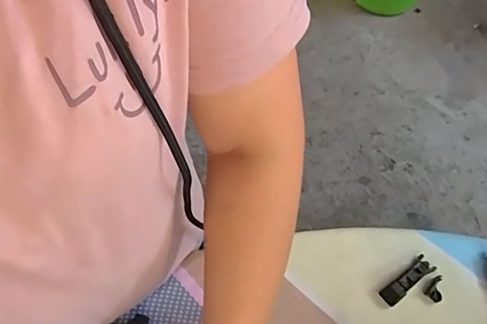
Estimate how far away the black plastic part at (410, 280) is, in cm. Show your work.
Opposite edges: (382, 300), (428, 261)
True size ≈ 6.0 cm
Apparent size = √((428 − 382)² + (300 − 261)²) = 60 px
Focal length ≈ 470 px
Distance = focal length × true size / apparent size = 470 × 6.0 / 60 = 47.0 cm
